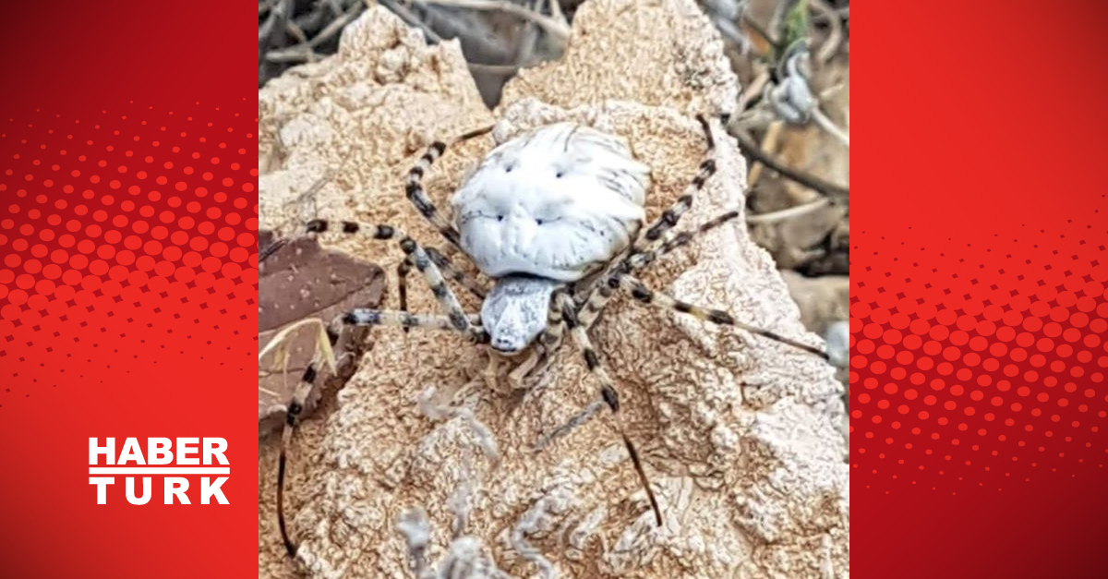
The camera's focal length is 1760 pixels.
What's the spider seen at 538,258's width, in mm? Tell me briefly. Measured across, the spider seen at 538,258 comes to 44 mm.
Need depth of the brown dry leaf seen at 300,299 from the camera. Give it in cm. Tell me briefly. The depth of the brown dry leaf seen at 300,299 is 16.6 cm.
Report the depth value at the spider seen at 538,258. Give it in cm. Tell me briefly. From the viewpoint of this photo, the spider seen at 538,258 is 15.9 cm away.
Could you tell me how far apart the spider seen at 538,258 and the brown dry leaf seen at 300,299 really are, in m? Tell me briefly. The spider seen at 538,258 and the brown dry leaf seen at 300,299 are 0.024 m apart.
